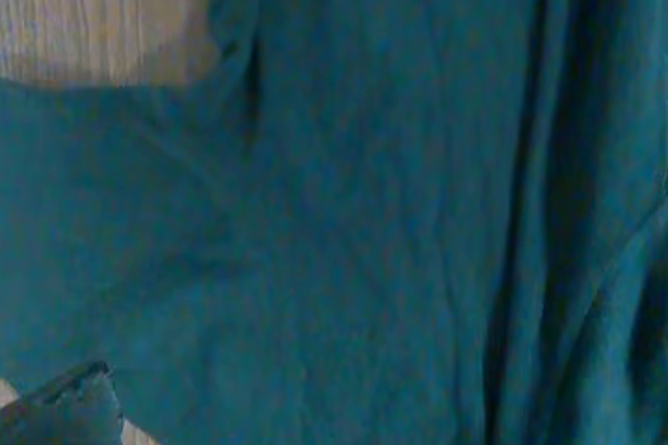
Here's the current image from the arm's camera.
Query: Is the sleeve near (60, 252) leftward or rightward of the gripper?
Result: left
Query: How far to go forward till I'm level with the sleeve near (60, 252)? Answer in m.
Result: 0.14
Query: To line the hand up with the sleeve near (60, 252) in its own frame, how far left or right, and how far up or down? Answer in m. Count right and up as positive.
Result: -0.15, -0.07
